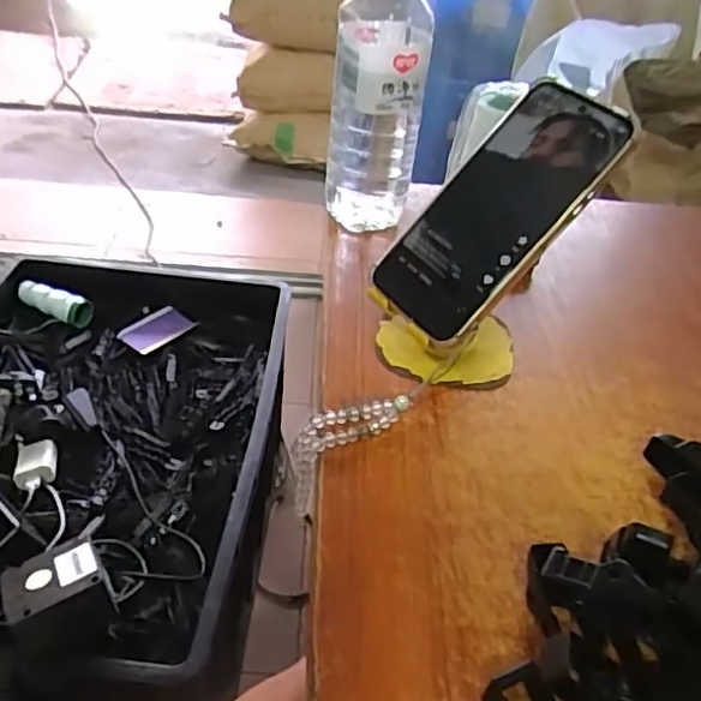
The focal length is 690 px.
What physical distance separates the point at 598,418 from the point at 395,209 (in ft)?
0.858

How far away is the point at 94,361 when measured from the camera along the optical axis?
938 mm

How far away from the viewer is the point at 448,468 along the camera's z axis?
15.23 inches

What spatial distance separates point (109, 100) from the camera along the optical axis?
2.411 metres

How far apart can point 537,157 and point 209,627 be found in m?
0.473

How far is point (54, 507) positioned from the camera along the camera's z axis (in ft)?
2.449

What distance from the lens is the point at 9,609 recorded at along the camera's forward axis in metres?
0.556

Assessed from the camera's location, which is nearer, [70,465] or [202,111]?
[70,465]

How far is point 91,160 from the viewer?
2032 mm

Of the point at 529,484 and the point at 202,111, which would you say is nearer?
the point at 529,484

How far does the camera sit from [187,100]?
2353mm

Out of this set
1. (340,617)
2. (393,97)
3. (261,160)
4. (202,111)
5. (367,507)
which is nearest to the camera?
(340,617)

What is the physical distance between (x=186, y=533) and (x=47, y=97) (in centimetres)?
220.9

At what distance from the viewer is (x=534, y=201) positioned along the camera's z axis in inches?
15.89

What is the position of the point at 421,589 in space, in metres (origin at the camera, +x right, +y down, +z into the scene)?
(0.034, 0.113, 0.326)

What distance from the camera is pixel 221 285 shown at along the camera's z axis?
102.9 centimetres

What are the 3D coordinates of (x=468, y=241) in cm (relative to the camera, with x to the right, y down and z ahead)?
(7.2, -6.6, 42.2)

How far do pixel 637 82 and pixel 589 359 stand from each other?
0.619 m

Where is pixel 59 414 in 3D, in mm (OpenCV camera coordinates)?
(-343, 76, 818)

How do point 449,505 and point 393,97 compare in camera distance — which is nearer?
point 449,505

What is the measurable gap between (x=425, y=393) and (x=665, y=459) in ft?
0.463

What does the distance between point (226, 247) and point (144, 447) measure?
91.0cm

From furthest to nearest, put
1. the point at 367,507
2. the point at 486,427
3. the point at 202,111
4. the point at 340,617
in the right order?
the point at 202,111 → the point at 486,427 → the point at 367,507 → the point at 340,617
